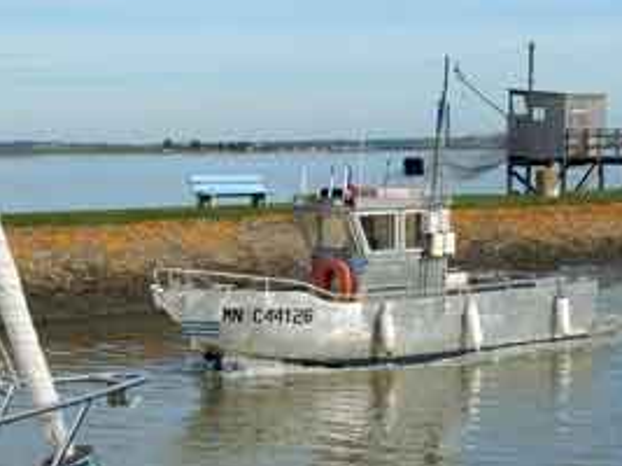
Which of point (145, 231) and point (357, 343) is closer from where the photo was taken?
point (357, 343)

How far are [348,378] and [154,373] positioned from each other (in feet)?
10.7

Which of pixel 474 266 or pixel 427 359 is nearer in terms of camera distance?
pixel 427 359

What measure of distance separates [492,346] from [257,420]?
7.28 metres

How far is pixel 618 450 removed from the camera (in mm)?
21133

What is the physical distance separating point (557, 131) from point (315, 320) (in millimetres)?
32366

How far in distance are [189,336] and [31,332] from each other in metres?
19.1

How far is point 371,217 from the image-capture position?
28.4 metres

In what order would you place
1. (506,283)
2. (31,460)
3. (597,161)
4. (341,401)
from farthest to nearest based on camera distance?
(597,161), (506,283), (341,401), (31,460)

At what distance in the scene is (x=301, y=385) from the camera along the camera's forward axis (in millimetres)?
27335

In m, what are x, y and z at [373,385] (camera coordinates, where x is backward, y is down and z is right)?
(-27.40, 2.46, 1.01)

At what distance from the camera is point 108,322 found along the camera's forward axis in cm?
3607

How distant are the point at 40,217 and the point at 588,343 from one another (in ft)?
45.4

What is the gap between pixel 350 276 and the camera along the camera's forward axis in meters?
28.6

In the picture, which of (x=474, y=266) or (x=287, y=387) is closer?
(x=287, y=387)

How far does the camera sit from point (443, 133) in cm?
2962

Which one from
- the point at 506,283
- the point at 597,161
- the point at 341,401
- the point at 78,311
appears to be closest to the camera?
the point at 341,401

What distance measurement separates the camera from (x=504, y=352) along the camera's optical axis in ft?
99.7

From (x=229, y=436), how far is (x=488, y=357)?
8.23 metres

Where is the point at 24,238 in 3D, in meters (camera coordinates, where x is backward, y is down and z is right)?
(-37.69, 0.13, -6.29)

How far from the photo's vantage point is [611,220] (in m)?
49.0

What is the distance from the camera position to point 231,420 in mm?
24160

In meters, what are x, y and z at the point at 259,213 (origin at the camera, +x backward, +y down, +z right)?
(-43.04, -0.50, -1.29)
